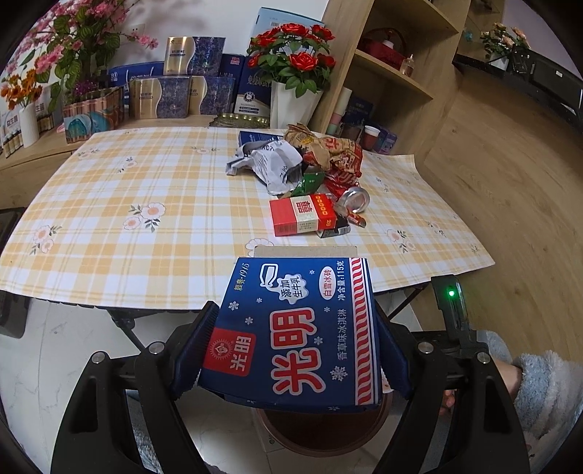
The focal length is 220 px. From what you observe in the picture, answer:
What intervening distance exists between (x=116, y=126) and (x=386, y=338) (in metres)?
0.911

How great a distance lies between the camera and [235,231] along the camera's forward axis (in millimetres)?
301

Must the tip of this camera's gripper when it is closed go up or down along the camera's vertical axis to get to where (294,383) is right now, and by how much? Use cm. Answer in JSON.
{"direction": "down", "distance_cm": 2.0}

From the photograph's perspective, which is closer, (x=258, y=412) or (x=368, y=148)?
(x=258, y=412)

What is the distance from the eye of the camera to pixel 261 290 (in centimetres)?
11.2

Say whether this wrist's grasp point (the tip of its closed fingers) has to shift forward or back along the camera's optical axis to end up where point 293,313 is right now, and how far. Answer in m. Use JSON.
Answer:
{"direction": "back", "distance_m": 0.030}

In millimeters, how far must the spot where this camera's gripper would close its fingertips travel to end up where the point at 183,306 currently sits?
137

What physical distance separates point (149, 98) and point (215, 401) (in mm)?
1023

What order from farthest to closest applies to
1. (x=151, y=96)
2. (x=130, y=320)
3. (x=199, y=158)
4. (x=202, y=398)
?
(x=151, y=96) > (x=202, y=398) > (x=199, y=158) > (x=130, y=320)

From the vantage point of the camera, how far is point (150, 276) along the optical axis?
0.709 ft

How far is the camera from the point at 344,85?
33.47 inches

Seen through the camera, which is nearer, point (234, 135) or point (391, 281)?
point (391, 281)

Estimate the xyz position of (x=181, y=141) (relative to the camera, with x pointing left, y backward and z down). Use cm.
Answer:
(26.3, -46.0, -24.4)

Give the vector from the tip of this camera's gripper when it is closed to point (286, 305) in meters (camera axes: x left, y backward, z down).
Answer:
(0.001, 0.026, -0.005)

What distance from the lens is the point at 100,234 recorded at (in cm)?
22.6

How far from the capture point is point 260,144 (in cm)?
36.4

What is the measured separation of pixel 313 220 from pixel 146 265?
223 millimetres

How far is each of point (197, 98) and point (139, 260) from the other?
2.437 ft

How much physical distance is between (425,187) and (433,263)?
0.482 metres

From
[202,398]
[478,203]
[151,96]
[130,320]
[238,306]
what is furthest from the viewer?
[478,203]

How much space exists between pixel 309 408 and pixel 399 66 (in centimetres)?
110.4

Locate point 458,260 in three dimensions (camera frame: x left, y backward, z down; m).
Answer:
(-0.404, -0.426, 0.042)

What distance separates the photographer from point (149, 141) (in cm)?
43.5

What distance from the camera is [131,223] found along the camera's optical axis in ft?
0.842

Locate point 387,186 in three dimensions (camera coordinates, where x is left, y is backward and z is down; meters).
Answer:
(-0.272, -0.574, -0.158)

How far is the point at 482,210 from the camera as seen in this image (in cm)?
60.4

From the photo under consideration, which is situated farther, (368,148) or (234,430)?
(368,148)
